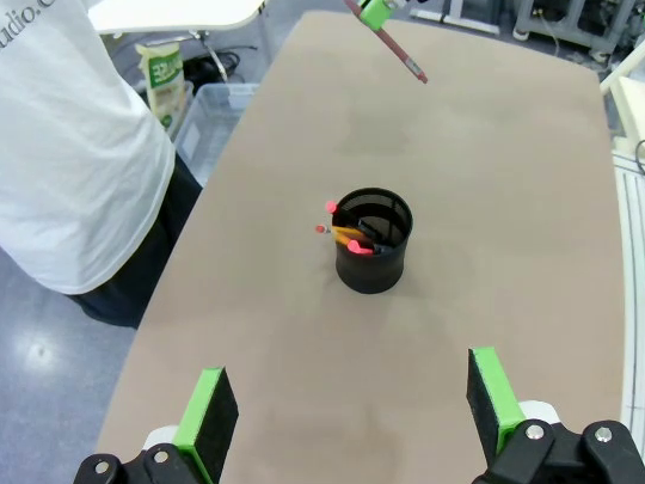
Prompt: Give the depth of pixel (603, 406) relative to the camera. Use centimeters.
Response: 41.1cm

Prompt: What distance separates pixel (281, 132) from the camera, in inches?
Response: 25.0in

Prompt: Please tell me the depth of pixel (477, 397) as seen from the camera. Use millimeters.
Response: 122mm

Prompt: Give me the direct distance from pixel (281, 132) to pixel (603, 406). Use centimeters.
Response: 58.0cm

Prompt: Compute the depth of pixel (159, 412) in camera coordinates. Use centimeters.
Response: 45.0cm

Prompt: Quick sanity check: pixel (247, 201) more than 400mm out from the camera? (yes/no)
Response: Yes

